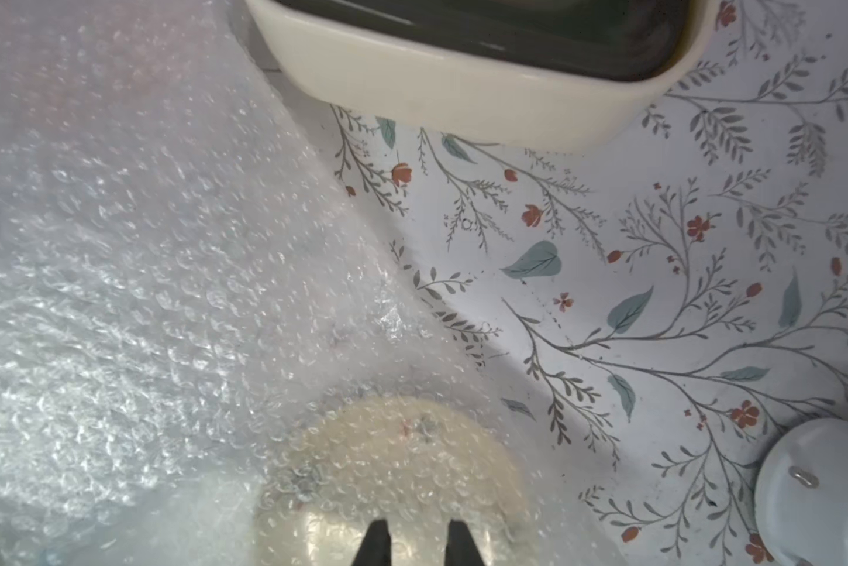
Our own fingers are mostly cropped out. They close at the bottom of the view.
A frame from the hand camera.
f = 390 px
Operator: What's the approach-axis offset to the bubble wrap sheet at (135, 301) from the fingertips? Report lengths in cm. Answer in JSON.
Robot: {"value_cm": 10.9}
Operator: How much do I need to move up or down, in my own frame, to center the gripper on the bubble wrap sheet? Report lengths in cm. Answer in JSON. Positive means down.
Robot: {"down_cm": -1.2}
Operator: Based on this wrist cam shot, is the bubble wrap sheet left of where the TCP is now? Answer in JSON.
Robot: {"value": true}
